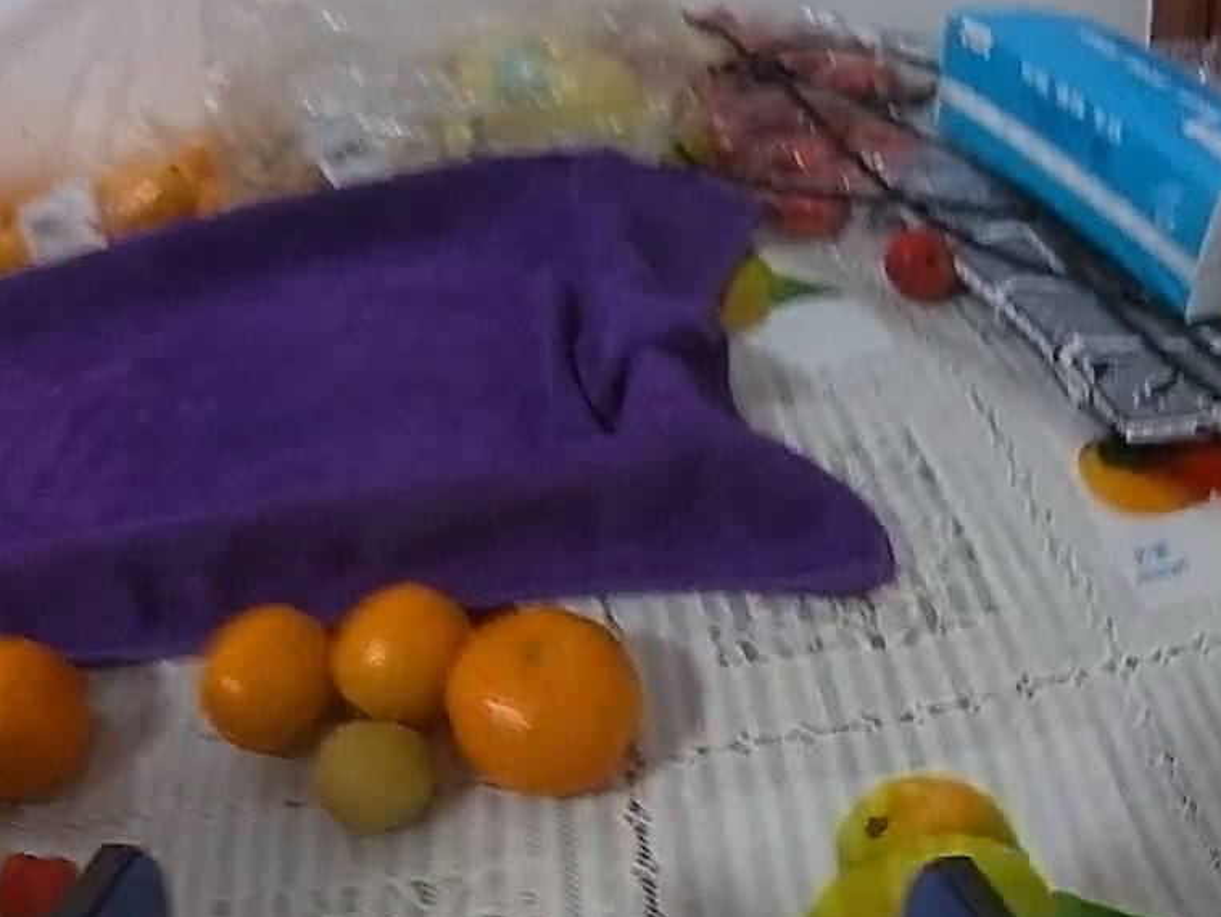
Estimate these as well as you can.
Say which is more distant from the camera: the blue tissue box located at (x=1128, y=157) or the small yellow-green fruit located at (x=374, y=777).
The blue tissue box is the farther one.
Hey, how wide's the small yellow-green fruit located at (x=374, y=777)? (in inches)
I'd say 1.1 in.
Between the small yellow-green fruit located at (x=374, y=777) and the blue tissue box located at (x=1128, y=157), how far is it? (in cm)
31.2 cm or so.
